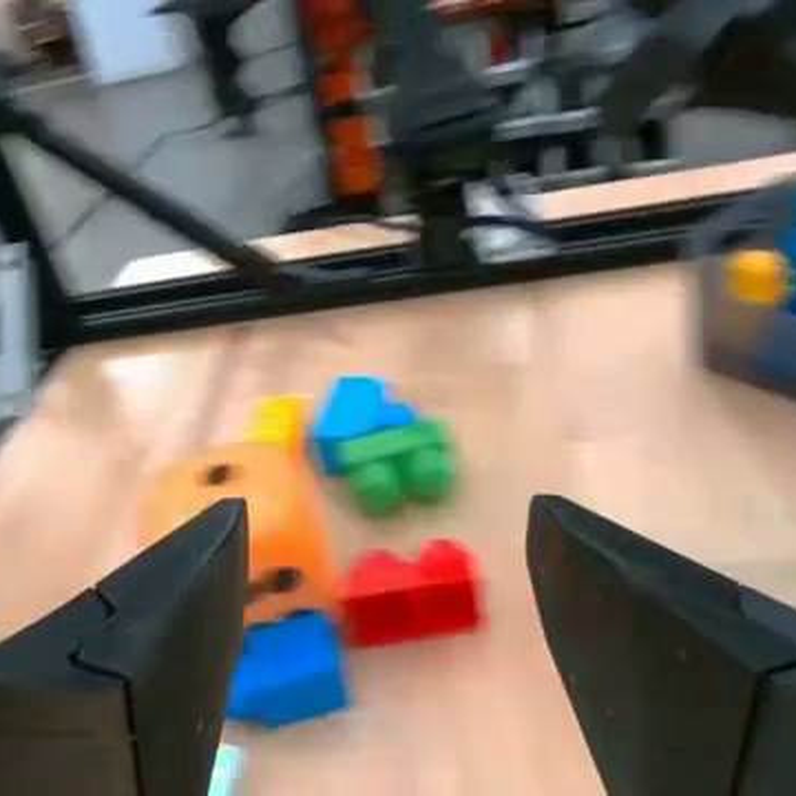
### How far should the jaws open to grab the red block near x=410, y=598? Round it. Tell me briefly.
In reality, the red block near x=410, y=598 is 0.04 m wide.

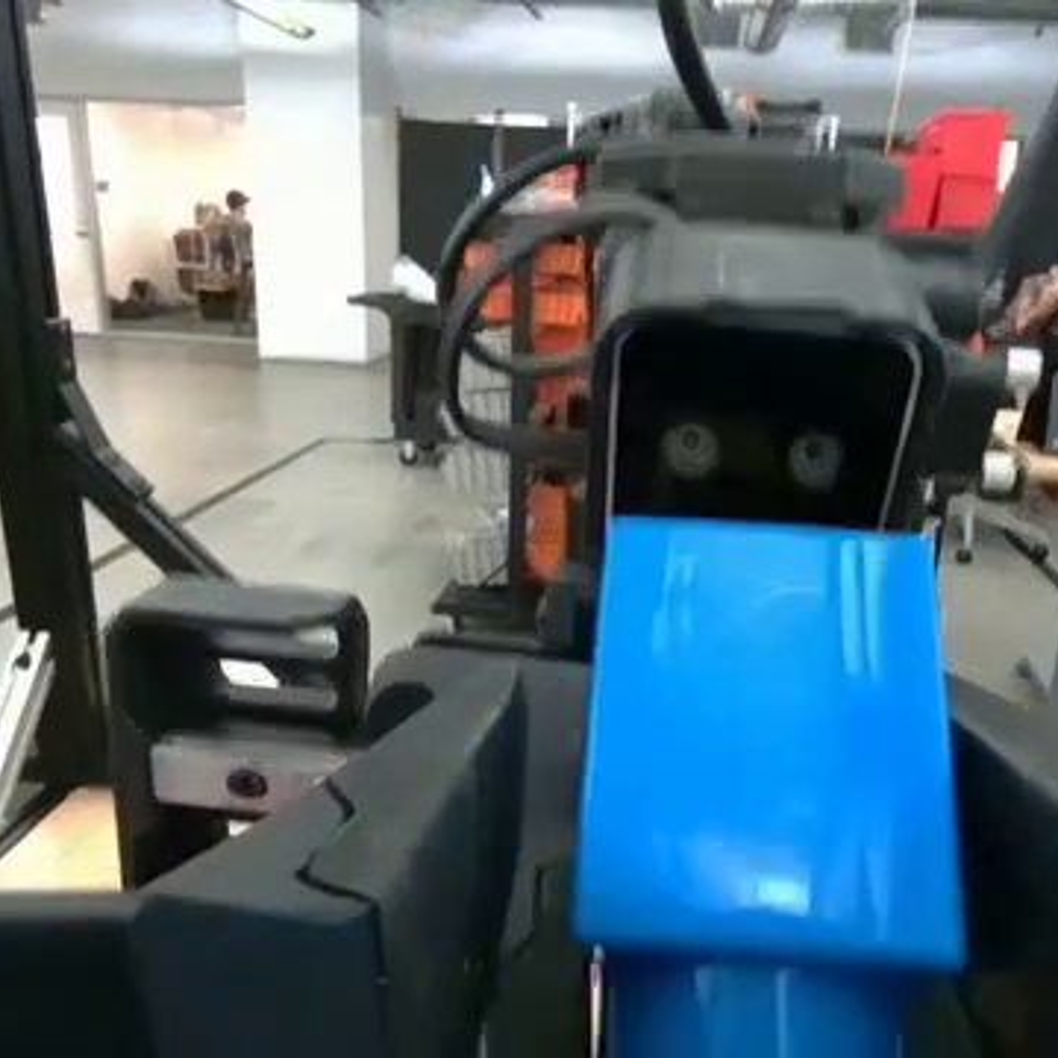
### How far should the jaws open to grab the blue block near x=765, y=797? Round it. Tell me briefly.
In reality, the blue block near x=765, y=797 is 0.03 m wide.

